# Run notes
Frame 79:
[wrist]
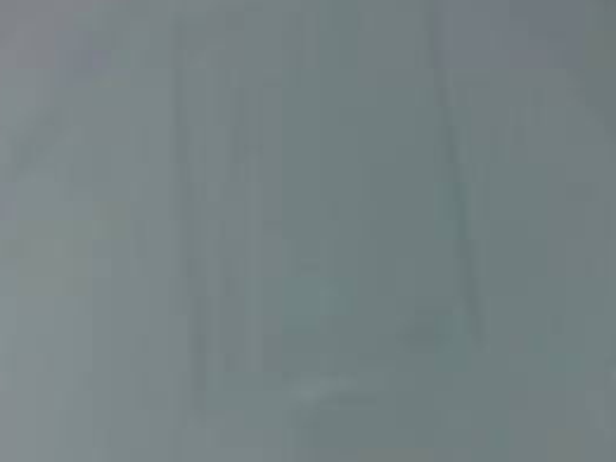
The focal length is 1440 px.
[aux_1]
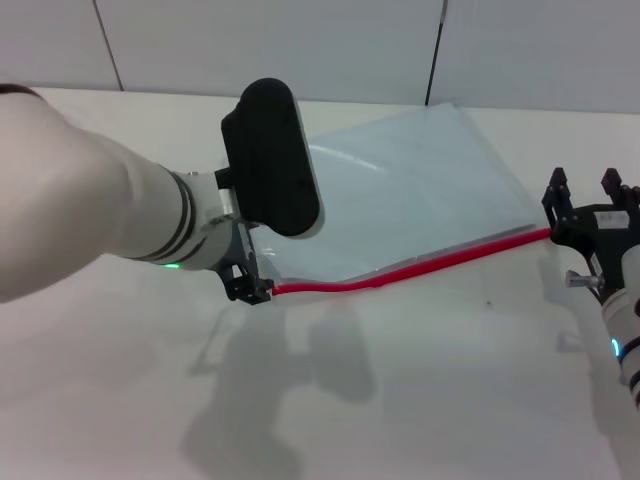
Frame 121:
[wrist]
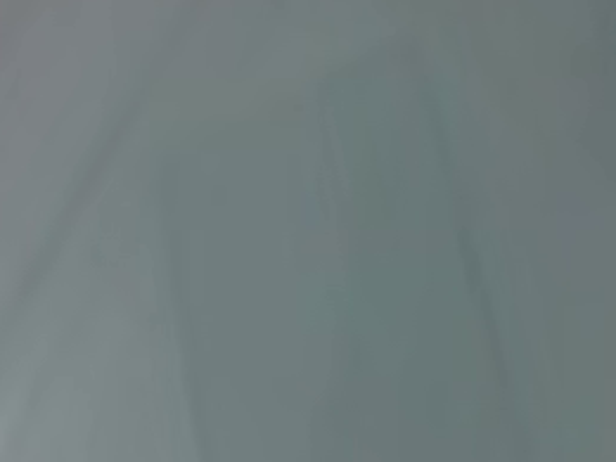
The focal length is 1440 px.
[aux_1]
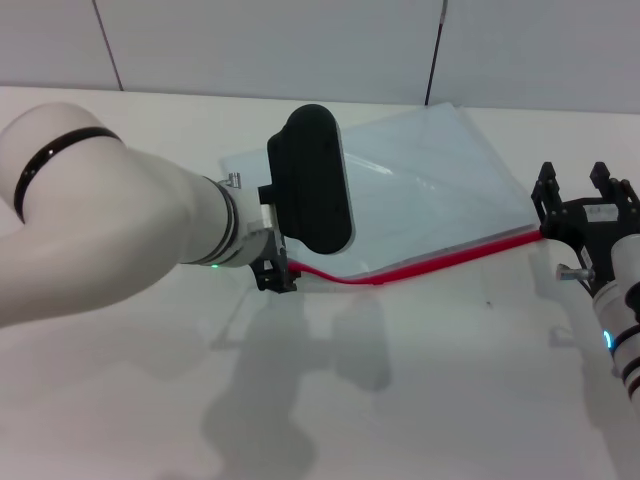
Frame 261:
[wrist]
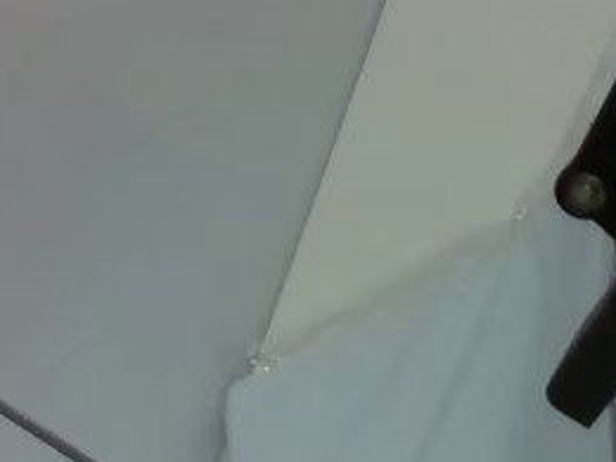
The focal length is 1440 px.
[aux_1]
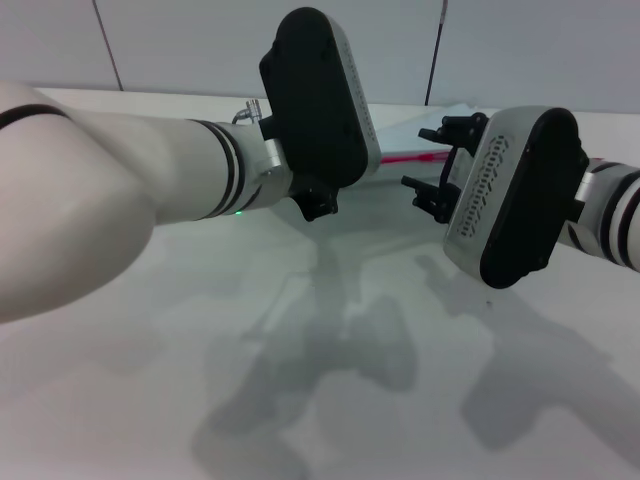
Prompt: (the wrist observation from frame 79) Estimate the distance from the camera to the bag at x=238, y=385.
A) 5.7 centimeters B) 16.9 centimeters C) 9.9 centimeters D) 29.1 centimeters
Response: D)

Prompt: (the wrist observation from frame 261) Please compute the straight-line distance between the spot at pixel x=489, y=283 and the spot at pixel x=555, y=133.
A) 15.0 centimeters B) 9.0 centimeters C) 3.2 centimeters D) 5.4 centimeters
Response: D)

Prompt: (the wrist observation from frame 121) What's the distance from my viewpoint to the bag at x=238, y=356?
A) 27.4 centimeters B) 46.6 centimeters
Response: A)

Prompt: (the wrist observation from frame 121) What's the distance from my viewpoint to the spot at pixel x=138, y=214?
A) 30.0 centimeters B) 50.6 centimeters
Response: A)

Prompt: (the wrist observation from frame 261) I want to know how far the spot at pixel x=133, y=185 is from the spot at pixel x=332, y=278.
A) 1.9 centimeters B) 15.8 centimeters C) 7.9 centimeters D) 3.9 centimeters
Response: C)

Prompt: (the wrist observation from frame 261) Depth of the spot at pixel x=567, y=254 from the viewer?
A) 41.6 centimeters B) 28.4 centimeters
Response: A)

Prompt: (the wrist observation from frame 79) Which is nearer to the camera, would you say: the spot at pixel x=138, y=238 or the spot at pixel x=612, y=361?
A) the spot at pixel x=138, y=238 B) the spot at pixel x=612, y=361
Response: B)

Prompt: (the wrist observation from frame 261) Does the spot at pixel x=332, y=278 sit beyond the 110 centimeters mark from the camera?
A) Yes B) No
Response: B)

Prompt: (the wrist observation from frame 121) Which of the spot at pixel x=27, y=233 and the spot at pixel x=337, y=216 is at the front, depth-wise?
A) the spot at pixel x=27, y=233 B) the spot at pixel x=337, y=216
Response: B)

